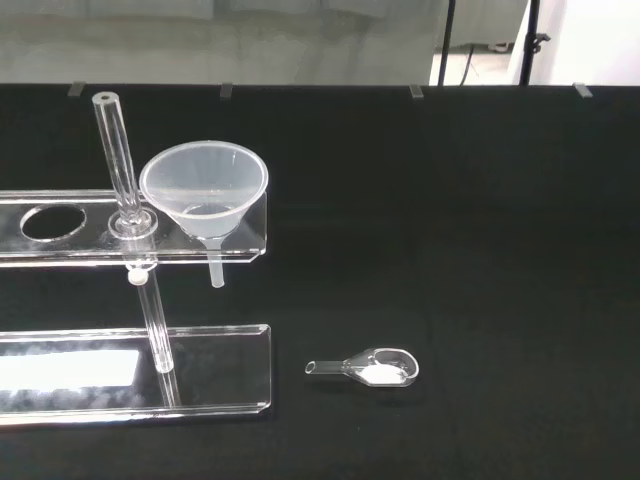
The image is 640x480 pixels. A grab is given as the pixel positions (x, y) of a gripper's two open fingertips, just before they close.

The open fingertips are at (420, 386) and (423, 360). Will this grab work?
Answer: No

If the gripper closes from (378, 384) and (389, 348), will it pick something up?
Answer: Yes

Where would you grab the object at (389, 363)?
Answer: [[382, 387], [386, 346]]

